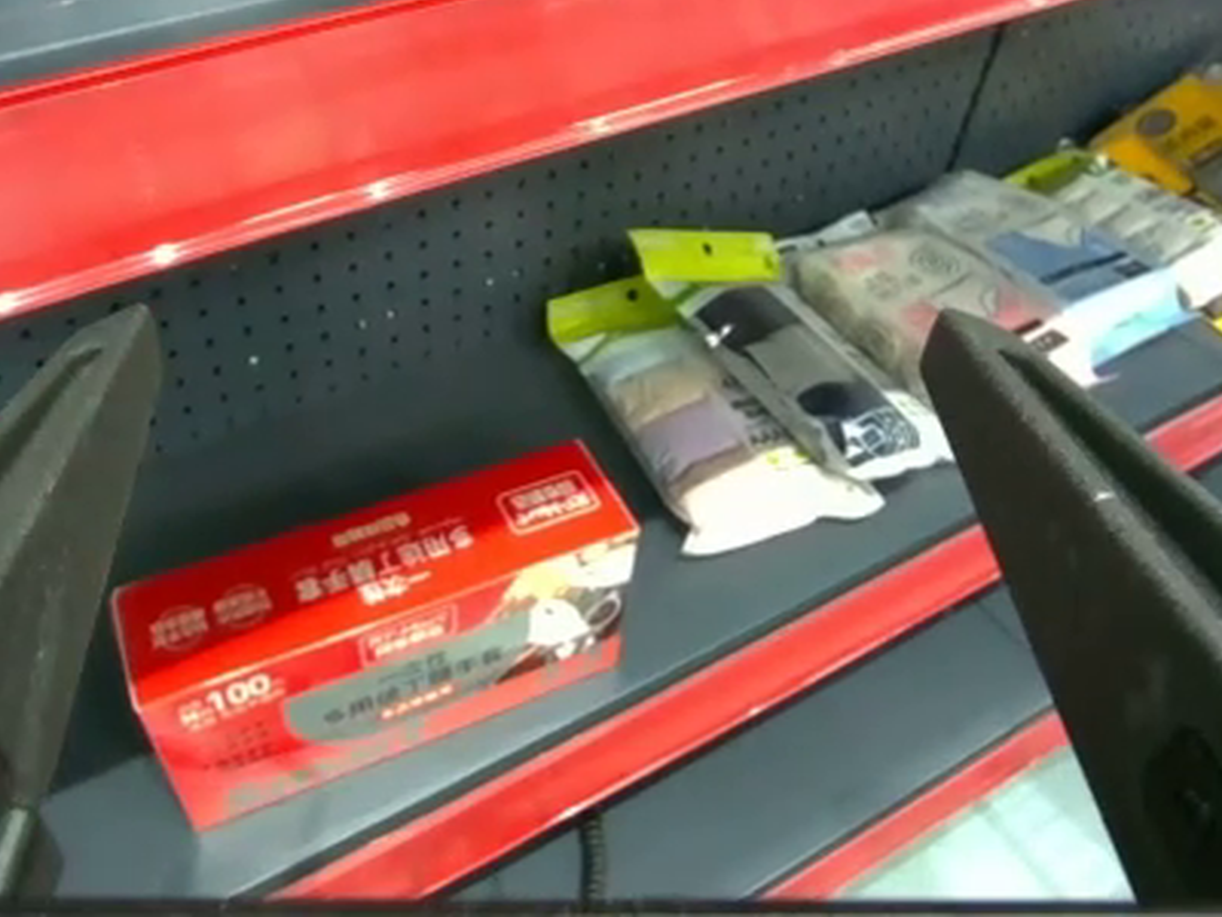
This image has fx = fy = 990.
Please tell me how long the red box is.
around 23.6 centimetres

